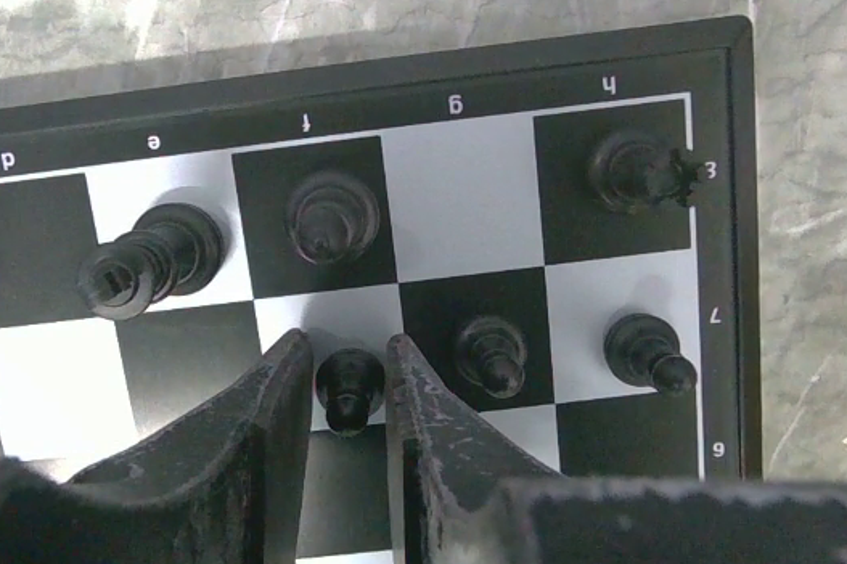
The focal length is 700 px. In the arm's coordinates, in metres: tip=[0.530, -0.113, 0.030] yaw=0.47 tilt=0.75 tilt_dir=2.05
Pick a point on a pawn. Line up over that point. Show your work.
Pawn: pixel (351, 376)
Spot straight below the gripper: (347, 344)
Error right in the picture ≈ 0.000 m
Error up in the picture ≈ -0.006 m
Picture right, in the arm's axes = (cos(yaw), sin(yaw)) = (cos(0.47), sin(0.47)) = (0.892, 0.453)
Picture up, in the arm's axes = (-sin(yaw), cos(yaw)) = (-0.453, 0.892)
Move = error right * picture right + error up * picture up = 0.000 * (0.892, 0.453) + (-0.006) * (-0.453, 0.892) = (0.003, -0.005) m
New position = tip + move = (0.530, -0.113) + (0.003, -0.005) = (0.533, -0.118) m
Length of the move = sqrt(0.003^2 + (-0.005)^2) = 0.006 m
Lined up already (within 0.02 m)? 0.006 < 0.02, so yes
